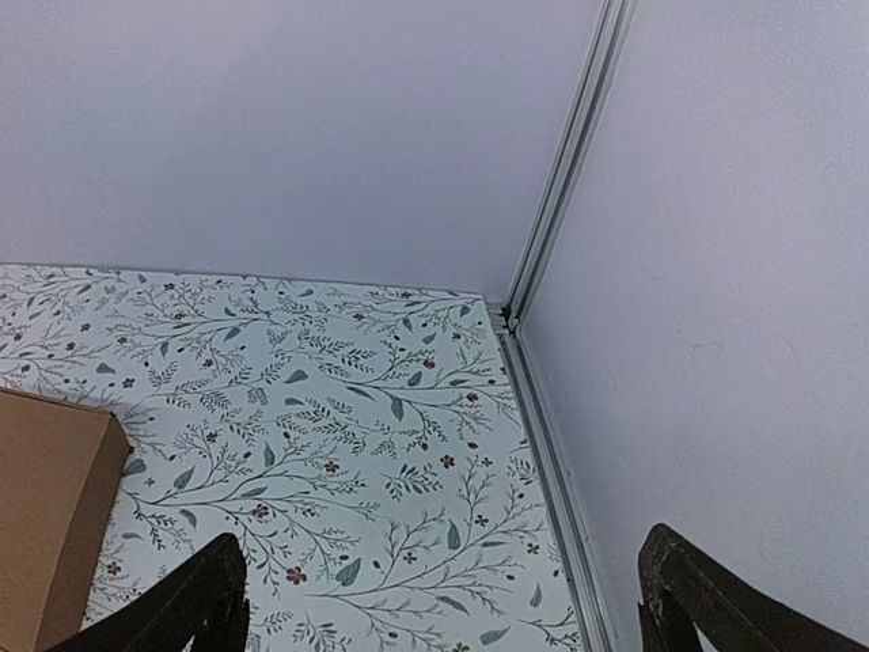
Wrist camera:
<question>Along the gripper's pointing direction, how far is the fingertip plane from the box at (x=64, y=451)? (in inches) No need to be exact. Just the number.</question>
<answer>7</answer>
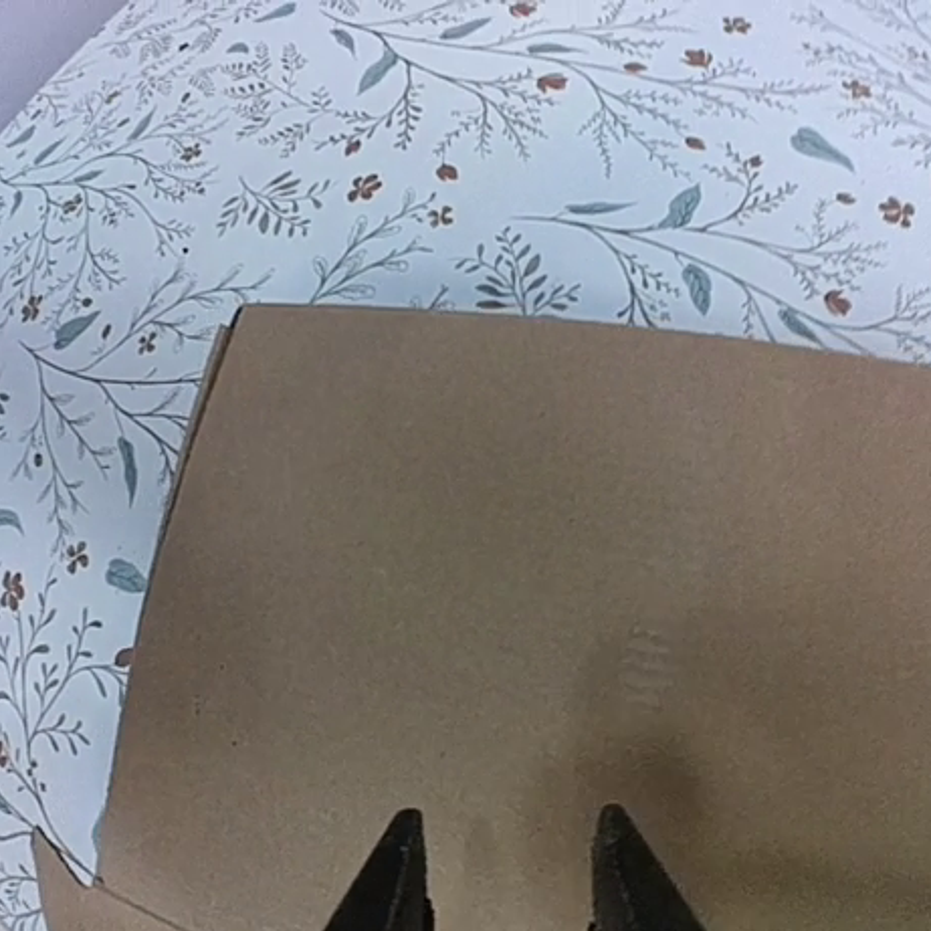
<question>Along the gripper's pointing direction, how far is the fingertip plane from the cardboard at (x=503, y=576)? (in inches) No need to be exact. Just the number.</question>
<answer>3</answer>
